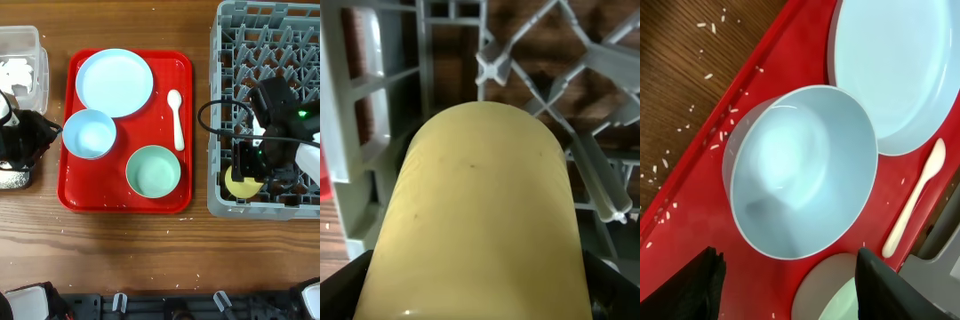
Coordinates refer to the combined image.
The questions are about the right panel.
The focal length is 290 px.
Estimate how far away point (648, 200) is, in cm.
18.6
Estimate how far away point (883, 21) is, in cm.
24.9
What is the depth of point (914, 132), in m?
0.300
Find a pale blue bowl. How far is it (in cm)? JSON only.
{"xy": [803, 169], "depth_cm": 24.3}
